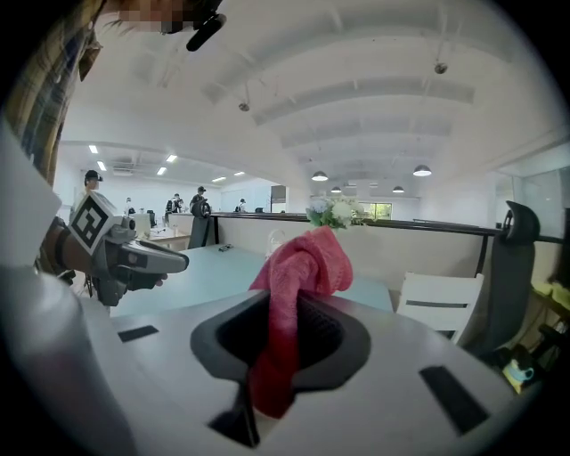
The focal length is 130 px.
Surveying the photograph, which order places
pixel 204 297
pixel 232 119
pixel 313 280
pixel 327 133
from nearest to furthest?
pixel 313 280 < pixel 204 297 < pixel 232 119 < pixel 327 133

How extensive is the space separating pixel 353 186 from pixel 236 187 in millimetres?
5396

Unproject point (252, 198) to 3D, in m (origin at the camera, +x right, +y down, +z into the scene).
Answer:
(-1.509, -1.167, 5.854)

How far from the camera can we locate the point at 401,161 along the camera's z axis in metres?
3.483

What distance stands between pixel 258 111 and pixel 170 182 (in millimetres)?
4491

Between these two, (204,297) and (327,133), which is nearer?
(204,297)

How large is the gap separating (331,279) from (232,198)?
6.678m

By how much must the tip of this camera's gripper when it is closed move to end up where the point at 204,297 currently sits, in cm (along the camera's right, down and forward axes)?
(-27.0, 19.8, 27.2)

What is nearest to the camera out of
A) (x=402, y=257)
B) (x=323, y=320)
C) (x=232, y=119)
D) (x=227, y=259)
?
(x=323, y=320)

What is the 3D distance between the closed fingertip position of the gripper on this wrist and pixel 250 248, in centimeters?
87.1

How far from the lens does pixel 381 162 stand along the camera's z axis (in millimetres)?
3960

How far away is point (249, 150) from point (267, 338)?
427.6cm

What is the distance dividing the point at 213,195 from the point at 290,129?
4.518 metres

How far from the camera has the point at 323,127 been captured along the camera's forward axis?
3.356 metres

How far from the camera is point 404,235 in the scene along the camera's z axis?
1.551 feet

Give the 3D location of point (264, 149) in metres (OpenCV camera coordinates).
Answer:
(-0.676, -2.403, 3.937)

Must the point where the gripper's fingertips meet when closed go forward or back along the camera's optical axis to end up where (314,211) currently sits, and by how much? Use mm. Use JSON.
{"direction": "forward", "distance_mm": 346}

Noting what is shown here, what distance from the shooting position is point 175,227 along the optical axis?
1374 millimetres

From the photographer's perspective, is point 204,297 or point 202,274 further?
point 202,274

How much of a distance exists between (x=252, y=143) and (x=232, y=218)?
3.450 metres

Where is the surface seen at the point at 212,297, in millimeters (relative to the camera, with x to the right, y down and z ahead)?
(-252, 250, 390)

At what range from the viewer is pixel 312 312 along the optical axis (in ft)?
0.245

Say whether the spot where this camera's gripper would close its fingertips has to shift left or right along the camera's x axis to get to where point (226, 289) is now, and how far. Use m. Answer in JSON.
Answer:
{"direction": "left", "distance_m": 0.214}

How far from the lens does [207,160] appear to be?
2.800 meters

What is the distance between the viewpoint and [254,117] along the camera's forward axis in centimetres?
296.3

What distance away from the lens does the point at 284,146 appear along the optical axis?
169.27 inches

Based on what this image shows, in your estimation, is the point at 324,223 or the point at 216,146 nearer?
the point at 324,223
